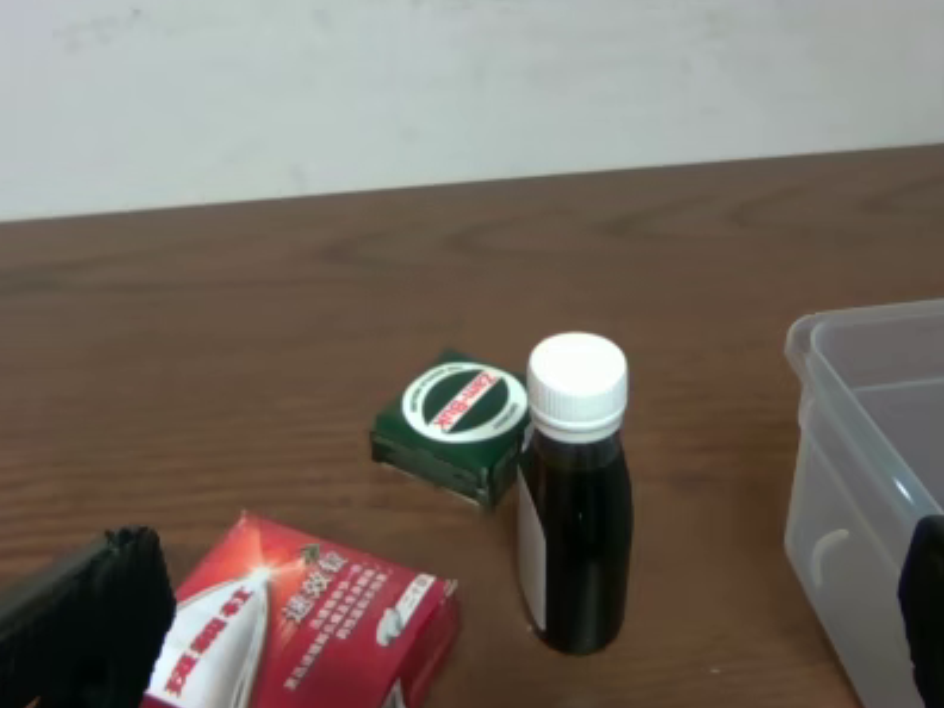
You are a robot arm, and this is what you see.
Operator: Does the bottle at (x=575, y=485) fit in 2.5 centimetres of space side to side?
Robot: No.
